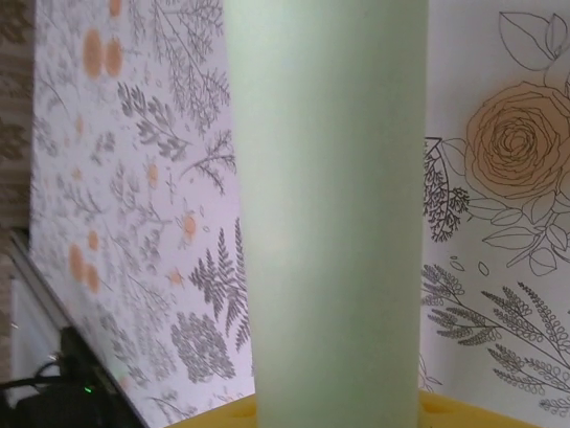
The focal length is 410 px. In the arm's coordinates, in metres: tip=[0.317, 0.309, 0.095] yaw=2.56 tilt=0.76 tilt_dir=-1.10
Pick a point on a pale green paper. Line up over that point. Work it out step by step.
Pale green paper: at (327, 73)
Going straight down, the gripper lands at: (475, 326)
Gap right in the image ≈ 0.023 m, after correcting for the viewing angle (in raw pixels, the point is left of the landing spot)
Gap up in the image ≈ 0.062 m
Image right, in the arm's axes = (cos(yaw), sin(yaw)) = (cos(2.56), sin(2.56)) = (-0.836, 0.549)
Image up, in the arm's axes = (-sin(yaw), cos(yaw)) = (-0.549, -0.836)
Move = gap right × image right + gap up × image up = 0.023 × (-0.836, 0.549) + 0.062 × (-0.549, -0.836) = (-0.053, -0.039) m
Goal = tip + move = (0.317, 0.309) + (-0.053, -0.039) = (0.264, 0.270) m
Distance to move = √((-0.053)² + (-0.039)²) = 0.066 m
Lined up before moving (within 0.02 m)? 0.066 ≥ 0.02, so no
